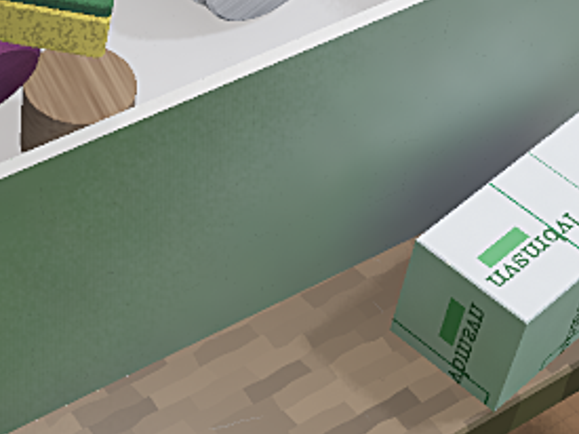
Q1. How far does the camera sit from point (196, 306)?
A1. 0.852 metres from the camera.

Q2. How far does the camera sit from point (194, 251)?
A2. 0.818 metres from the camera.

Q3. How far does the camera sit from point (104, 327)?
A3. 0.815 metres from the camera.

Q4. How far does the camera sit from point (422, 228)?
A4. 0.934 metres from the camera.

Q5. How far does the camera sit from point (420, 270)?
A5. 0.856 metres from the camera.

